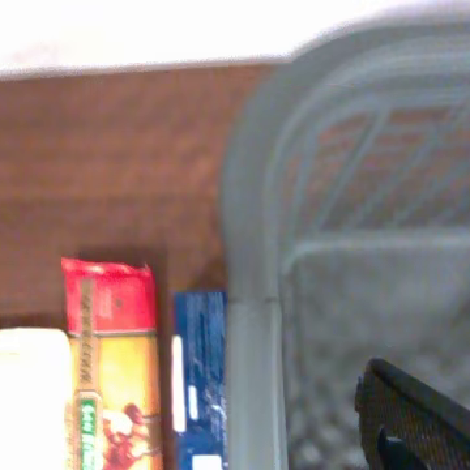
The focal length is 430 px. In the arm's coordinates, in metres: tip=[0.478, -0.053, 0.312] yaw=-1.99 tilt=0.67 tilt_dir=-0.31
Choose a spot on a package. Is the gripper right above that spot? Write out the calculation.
Package: at (112, 419)
Going straight down, the gripper lands at: (213, 341)
Offset right in the picture ≈ -0.091 m
Offset up in the picture ≈ -0.072 m
Picture right, in the arm's axes = (cos(yaw), sin(yaw)) = (cos(-1.99), sin(-1.99)) = (-0.407, -0.913)
Picture up, in the arm's axes = (-sin(yaw), cos(yaw)) = (0.913, -0.407)
Move = offset right * picture right + offset up * picture up = -0.091 * (-0.407, -0.913) + (-0.072) * (0.913, -0.407) = (-0.029, 0.112) m
Goal = tip + move = (0.478, -0.053) + (-0.029, 0.112) = (0.449, 0.059) m
Length of the move = sqrt((-0.029)^2 + 0.112^2) = 0.116 m
Lined up (within 0.02 m)? 0.116 >= 0.02, so no
